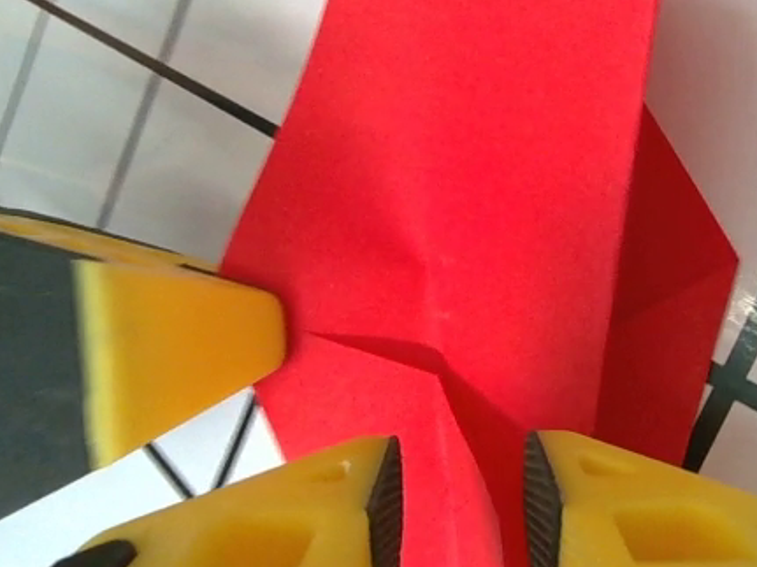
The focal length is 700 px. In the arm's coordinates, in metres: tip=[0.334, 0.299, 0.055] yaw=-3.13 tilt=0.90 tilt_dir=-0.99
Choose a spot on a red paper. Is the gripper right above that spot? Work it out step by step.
Red paper: pixel (389, 246)
Going straight down, the gripper lands at: (593, 448)
Error right in the image ≈ -0.034 m
Error up in the image ≈ 0.039 m
Image right, in the arm's axes = (cos(yaw), sin(yaw)) = (cos(-3.13), sin(-3.13)) = (-1.000, -0.012)
Image up, in the arm's axes = (-sin(yaw), cos(yaw)) = (0.012, -1.000)
Move = error right * image right + error up * image up = -0.034 * (-1.000, -0.012) + 0.039 * (0.012, -1.000) = (0.034, -0.039) m
New position = tip + move = (0.334, 0.299) + (0.034, -0.039) = (0.368, 0.260) m
Length of the move = sqrt(0.034^2 + (-0.039)^2) = 0.052 m
Lined up (within 0.02 m)? 0.052 >= 0.02, so no
